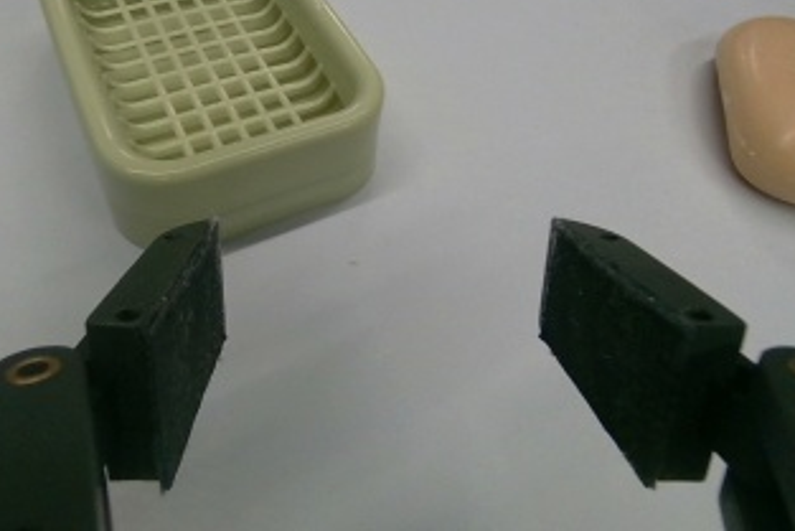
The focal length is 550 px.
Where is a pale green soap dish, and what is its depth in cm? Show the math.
Pixel: (229, 92)
Endpoints: (80, 108), (337, 20)
Apparent size = √((337 - 80)² + (108 - 20)²) = 272 px
True size ≈ 8.3 cm
Depth = focal length × true size / apparent size = 550 × 8.3 / 272 = 16.8 cm
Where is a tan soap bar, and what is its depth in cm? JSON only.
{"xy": [791, 64], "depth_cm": 19.6}
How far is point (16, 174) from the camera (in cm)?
17.2
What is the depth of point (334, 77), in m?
0.17
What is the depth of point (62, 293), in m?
0.15
